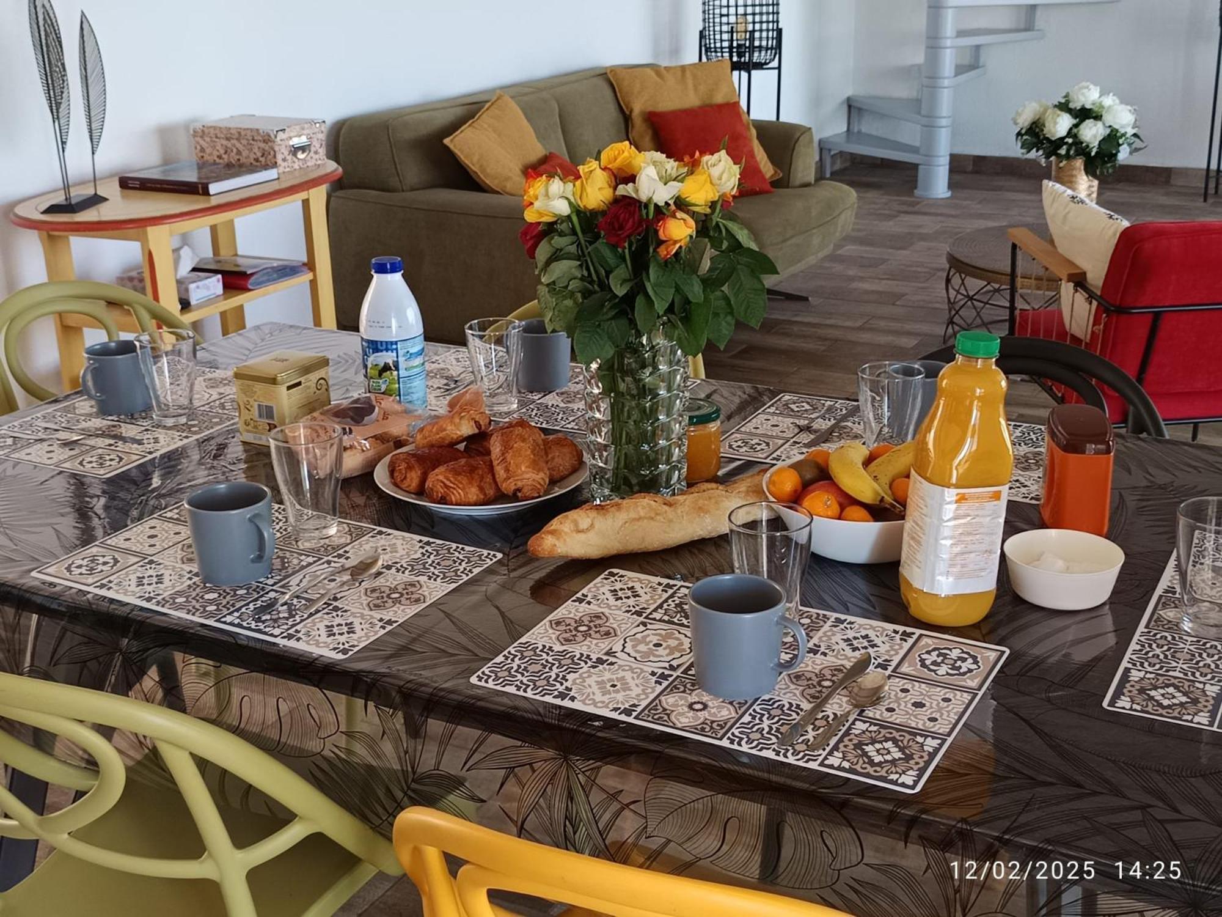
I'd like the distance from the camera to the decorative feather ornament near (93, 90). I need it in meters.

3.88

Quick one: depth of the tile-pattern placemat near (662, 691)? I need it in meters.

1.88

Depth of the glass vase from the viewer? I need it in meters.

2.21

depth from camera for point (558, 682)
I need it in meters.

1.90

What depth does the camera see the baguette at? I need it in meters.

2.13

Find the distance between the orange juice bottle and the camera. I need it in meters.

1.91

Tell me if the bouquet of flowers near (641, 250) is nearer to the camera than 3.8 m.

Yes.

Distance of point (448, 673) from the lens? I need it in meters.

1.92

